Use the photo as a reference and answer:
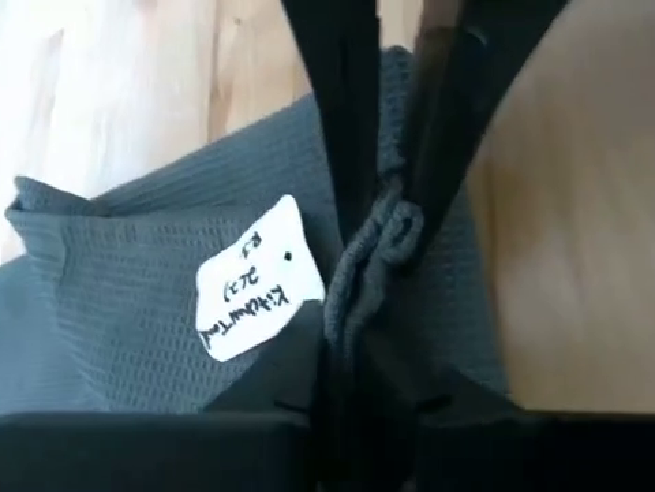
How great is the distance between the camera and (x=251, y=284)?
5.49 inches

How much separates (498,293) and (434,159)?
6.2 cm

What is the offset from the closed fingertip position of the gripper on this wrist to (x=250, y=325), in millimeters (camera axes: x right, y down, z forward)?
(-25, 5, 27)

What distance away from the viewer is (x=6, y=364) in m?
0.240

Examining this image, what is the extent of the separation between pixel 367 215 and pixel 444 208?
0.015 metres

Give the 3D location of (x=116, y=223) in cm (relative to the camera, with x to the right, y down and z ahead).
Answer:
(-8.6, -0.9, 17.2)

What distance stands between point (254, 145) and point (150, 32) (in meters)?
0.135

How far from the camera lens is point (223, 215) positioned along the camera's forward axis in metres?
0.156

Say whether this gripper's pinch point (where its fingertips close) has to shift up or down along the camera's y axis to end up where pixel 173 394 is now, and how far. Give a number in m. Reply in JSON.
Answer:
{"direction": "down", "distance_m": 0.031}

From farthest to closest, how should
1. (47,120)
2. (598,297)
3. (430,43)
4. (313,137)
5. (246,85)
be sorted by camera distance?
(47,120), (246,85), (313,137), (598,297), (430,43)

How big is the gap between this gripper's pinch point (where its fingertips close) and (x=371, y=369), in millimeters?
32

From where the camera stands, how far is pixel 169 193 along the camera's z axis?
17.3 centimetres

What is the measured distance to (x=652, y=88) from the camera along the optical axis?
0.124 meters

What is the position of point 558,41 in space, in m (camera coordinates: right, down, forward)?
(0.068, -0.060, 0.136)

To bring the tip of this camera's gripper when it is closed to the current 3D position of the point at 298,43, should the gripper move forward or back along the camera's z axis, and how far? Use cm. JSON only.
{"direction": "back", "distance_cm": 3.3}

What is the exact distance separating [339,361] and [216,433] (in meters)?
0.060

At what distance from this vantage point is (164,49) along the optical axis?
0.227 m

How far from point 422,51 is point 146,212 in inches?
5.05

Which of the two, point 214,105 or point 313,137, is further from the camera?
point 214,105

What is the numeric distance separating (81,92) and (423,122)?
0.255 m

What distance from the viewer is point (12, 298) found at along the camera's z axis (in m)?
0.246

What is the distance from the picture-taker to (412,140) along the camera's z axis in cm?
9.0

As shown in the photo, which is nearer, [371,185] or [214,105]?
[371,185]

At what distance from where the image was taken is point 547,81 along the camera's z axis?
0.136m

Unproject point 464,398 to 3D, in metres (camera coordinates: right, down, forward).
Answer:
(0.019, 0.021, 0.063)

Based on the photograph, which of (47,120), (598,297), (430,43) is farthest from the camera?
(47,120)

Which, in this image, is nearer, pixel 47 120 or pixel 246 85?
pixel 246 85
